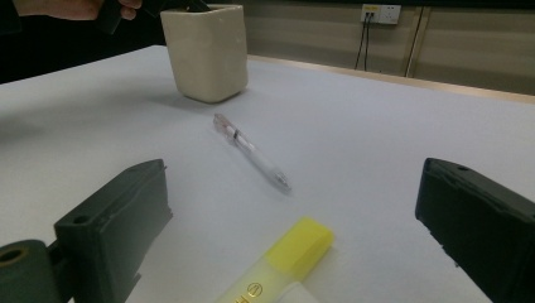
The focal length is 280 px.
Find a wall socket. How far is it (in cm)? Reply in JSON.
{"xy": [385, 15], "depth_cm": 129.7}
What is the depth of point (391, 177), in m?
0.222
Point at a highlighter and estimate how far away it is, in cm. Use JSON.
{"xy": [278, 273], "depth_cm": 13.9}
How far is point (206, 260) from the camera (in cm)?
16.2
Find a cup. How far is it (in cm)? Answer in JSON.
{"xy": [205, 34], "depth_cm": 30.1}
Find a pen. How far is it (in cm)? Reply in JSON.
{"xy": [225, 128], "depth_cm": 28.5}
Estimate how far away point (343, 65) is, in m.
1.514
